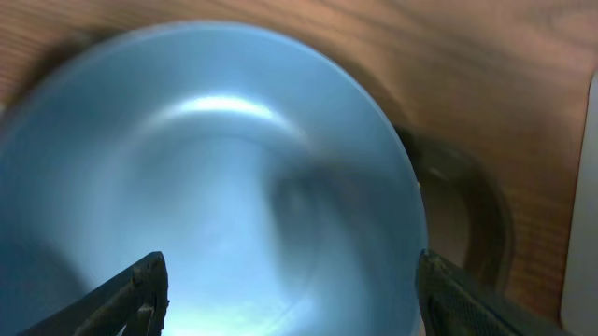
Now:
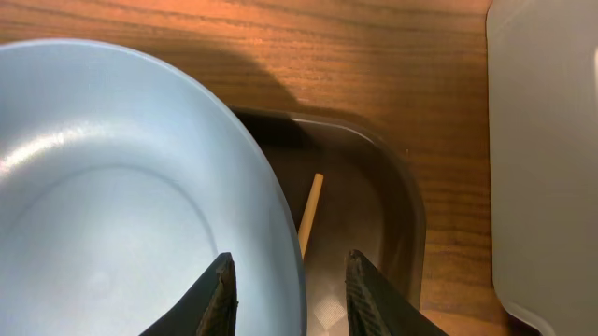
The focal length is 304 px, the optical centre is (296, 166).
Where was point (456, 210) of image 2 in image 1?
[535, 243]
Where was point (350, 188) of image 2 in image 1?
[445, 203]
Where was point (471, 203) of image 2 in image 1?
[550, 240]
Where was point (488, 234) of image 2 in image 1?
[561, 270]
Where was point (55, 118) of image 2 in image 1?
[211, 89]
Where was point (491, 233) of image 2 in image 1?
[564, 270]
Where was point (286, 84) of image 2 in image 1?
[401, 102]
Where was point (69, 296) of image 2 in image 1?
[189, 240]
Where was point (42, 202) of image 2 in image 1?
[179, 156]
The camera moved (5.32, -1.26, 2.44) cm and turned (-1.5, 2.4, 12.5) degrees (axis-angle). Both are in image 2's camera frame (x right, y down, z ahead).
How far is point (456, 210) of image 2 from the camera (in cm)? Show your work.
Match in image 1: (535, 243)
Lens distortion: small
Without the rotation = (535, 243) rotated by (1.5, -2.4, -12.5) degrees = (524, 182)
Shift in x = 524 - 456 = 68 px
Pixels from centre = 524 - 296 = 228 px
Depth = (focal length × move right - pixels from centre × move ahead) / shift = (304 × 5.32 - 228 × 2.44) / 68 = (1617.28 - 556.32) / 68 = 1060.96 / 68 = 15.6 cm
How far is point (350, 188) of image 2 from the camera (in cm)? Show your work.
Match in image 1: (445, 203)
Lens distortion: small
Without the rotation = (445, 203) rotated by (1.5, -2.4, -12.5) degrees = (433, 163)
Shift in x = 433 - 350 = 83 px
Pixels from centre = 433 - 296 = 137 px
Depth = (focal length × move right - pixels from centre × move ahead) / shift = (304 × 5.32 - 137 × 2.44) / 83 = (1617.28 - 334.28) / 83 = 1283 / 83 = 15.5 cm
